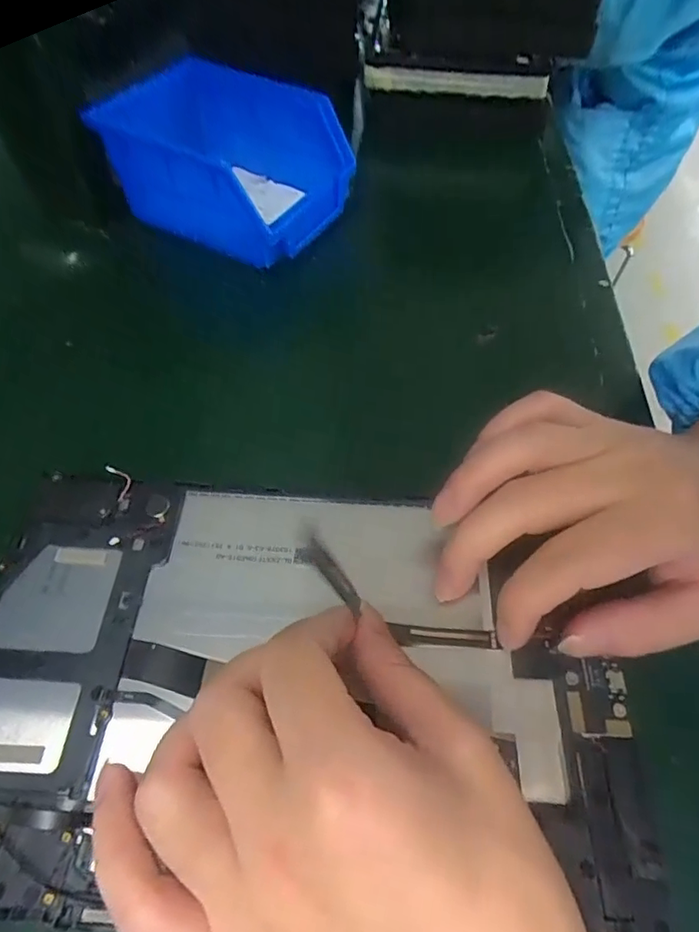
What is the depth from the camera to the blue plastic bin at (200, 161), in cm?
36.0
